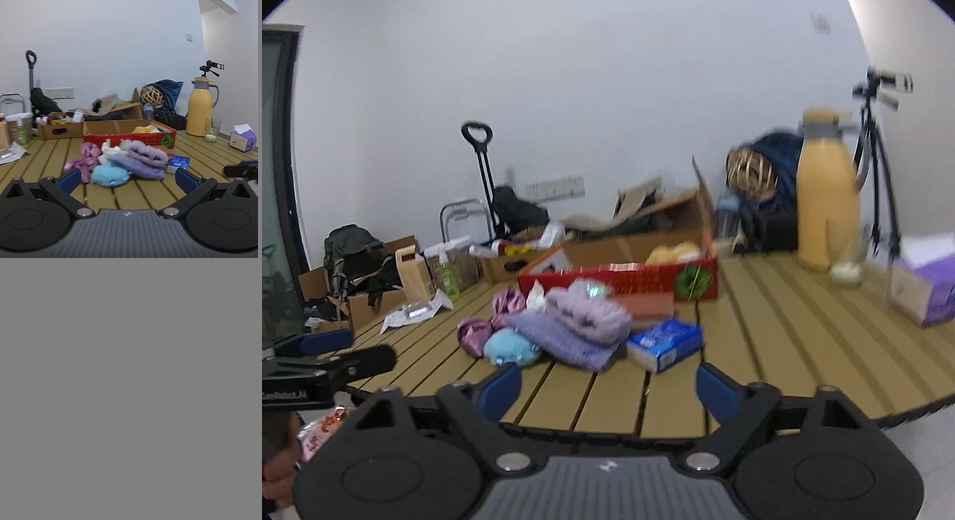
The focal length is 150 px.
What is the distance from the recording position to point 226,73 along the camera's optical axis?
6.658 feet

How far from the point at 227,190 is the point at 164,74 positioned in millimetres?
1413

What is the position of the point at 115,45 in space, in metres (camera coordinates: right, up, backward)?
(-0.120, 0.731, -1.147)

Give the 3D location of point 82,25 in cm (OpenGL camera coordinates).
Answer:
(-40.4, 90.9, -101.6)

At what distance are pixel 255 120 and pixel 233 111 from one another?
0.43m

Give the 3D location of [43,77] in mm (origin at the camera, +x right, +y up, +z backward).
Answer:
(-720, 434, -1039)

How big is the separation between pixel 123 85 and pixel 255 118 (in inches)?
77.37

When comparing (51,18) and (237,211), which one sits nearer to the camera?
(237,211)

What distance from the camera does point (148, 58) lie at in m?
1.26

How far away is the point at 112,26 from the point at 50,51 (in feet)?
1.91

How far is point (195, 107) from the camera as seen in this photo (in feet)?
2.29

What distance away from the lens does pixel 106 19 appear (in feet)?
3.46

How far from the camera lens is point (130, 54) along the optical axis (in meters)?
1.20

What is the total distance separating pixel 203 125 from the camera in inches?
27.20

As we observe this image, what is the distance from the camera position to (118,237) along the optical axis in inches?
1.70

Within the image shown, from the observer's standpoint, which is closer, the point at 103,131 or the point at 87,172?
the point at 87,172

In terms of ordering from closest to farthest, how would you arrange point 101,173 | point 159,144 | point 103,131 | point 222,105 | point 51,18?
point 101,173 → point 159,144 → point 103,131 → point 51,18 → point 222,105

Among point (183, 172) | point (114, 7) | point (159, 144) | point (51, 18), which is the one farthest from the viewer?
point (114, 7)

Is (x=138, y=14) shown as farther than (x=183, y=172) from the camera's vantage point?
Yes

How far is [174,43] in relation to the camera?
1.29 m

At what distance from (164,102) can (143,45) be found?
57.6cm

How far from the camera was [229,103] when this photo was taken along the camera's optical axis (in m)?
2.05

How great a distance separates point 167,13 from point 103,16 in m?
0.69
